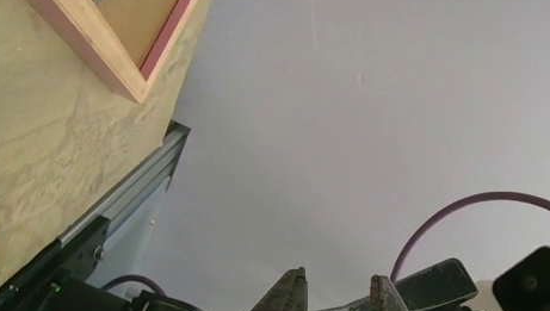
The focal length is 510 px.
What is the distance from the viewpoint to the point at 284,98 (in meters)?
0.64

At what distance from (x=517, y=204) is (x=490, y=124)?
115 mm

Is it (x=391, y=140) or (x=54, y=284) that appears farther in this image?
(x=391, y=140)

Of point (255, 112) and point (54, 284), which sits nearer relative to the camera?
point (54, 284)

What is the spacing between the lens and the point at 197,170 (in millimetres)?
699

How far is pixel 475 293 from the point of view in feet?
0.76

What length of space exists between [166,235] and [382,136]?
1.102 ft

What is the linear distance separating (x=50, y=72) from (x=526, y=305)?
27.9 cm

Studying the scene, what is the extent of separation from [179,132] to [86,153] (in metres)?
0.27

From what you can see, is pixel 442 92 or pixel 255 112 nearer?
pixel 442 92

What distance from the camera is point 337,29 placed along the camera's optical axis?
591 millimetres

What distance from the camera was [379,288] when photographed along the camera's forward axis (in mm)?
120

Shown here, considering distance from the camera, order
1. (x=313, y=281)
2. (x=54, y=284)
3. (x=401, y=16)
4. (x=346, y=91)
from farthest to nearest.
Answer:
(x=313, y=281), (x=346, y=91), (x=401, y=16), (x=54, y=284)

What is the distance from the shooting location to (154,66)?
0.39 m

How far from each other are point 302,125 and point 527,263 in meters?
0.42

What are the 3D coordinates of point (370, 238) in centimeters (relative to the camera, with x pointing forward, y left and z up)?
(68.2, -13.0, -11.3)

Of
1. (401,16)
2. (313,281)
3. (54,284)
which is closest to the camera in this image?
(54,284)

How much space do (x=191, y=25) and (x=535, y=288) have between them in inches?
15.18

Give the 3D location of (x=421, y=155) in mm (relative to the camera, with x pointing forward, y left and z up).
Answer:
(623, -183, 1)

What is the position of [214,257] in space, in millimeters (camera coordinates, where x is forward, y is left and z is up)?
(746, 84, -147)

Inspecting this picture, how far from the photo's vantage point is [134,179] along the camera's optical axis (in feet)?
1.86

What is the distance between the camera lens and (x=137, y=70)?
360 mm

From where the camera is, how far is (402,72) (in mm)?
592
